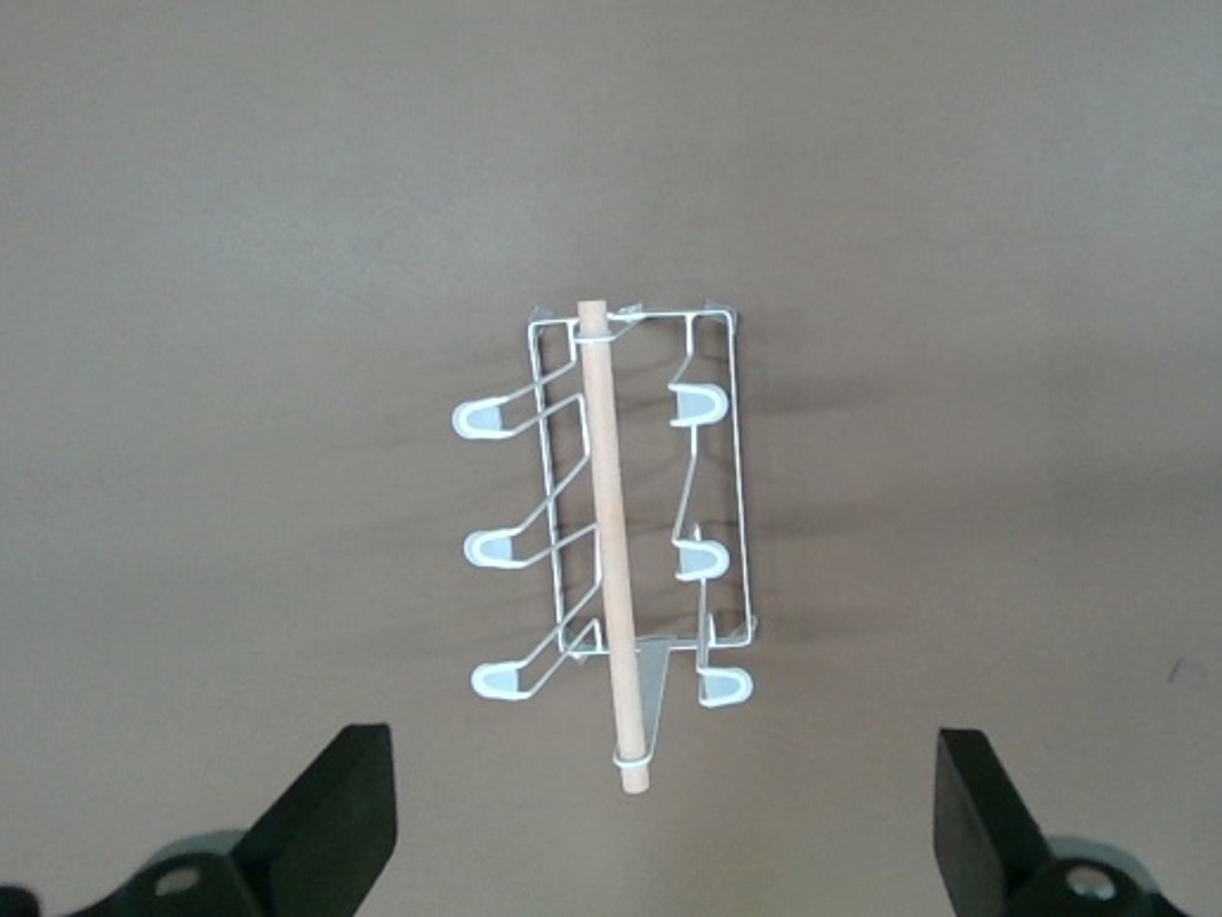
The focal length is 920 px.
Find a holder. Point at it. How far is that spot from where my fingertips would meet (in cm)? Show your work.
Where the fingertips would meet: pixel (665, 784), depth ~ 16.4 cm
Holder: pixel (621, 546), depth ~ 44.8 cm
Forward = object depth - fingertip depth = 44.8 - 16.4 = 28.4 cm
Right of the fingertips ~ -3.9 cm
Down from the fingertips ~ -0.9 cm
Straight-line distance = sqrt(forward**2 + right**2 + down**2) = sqrt(28.4**2 + (-3.9)**2 + (-0.9)**2) = 28.7 cm
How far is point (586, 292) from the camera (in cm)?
59.9
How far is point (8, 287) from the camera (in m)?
0.602
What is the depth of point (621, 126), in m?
0.581
